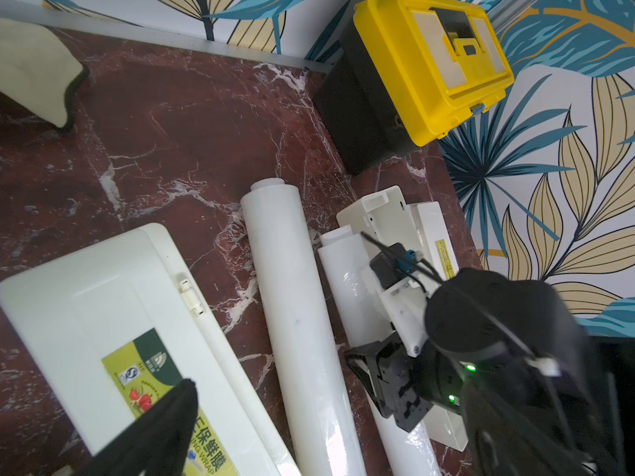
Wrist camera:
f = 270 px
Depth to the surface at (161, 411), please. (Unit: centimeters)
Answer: 7.8 centimeters from the camera.
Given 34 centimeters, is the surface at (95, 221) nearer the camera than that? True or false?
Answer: True.
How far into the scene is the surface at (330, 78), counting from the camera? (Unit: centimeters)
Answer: The camera is 38.3 centimeters from the surface at (330, 78).
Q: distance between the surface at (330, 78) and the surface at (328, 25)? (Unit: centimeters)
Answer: Estimated: 12.4 centimeters.
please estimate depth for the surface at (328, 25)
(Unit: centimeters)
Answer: Depth: 43.6 centimeters.
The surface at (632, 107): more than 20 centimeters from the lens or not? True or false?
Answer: True.
